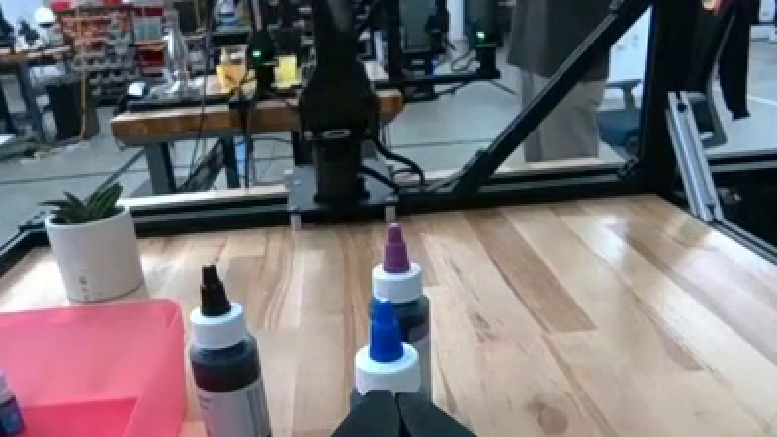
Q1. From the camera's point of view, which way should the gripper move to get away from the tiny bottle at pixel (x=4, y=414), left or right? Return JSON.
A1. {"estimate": "right"}

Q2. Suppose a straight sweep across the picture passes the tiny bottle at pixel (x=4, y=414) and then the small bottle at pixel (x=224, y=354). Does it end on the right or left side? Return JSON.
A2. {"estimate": "right"}

